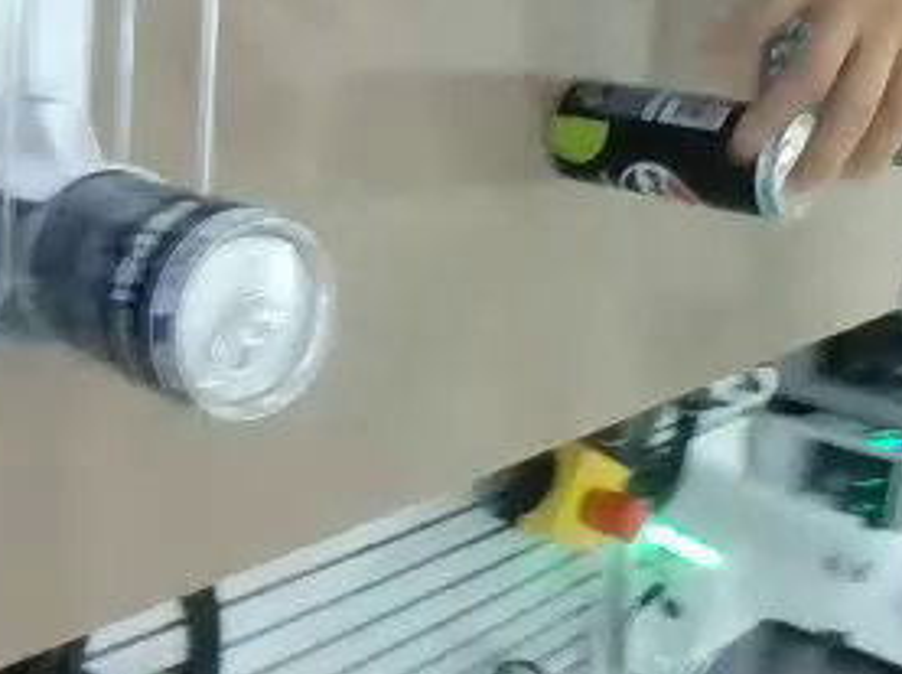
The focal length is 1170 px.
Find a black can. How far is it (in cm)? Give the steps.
Pixel: (623, 138)
Edge pixels: (671, 196), (691, 94)
Size in pixels = √((691 - 671)² + (196 - 94)²) = 104 px
Real size ≈ 5.2 cm
Depth = focal length × real size / size in pixels = 1170 × 5.2 / 104 = 58.5 cm
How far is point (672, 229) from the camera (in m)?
0.75
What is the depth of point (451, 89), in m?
0.55
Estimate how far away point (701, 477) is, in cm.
111.4
